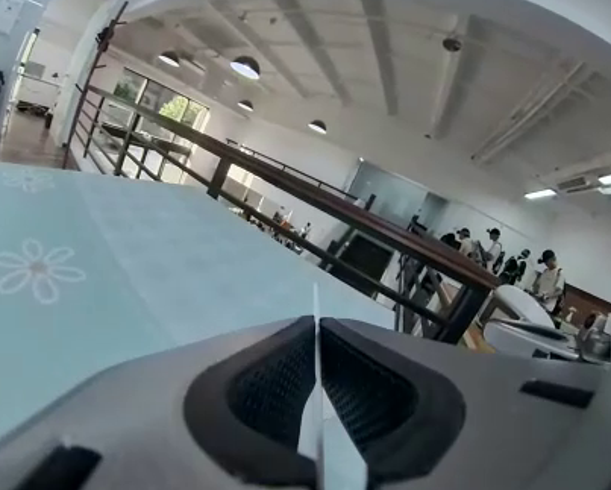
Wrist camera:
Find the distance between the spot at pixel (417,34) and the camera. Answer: 237.9 centimetres or so.
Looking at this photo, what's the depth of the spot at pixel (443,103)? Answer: 354.4 centimetres or so.
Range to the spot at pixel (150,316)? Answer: Its depth is about 31.7 centimetres.
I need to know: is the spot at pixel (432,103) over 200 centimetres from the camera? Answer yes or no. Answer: yes
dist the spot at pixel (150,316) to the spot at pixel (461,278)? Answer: Best guess: 88.1 centimetres.
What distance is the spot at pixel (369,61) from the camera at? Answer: Roughly 363.0 centimetres from the viewpoint.
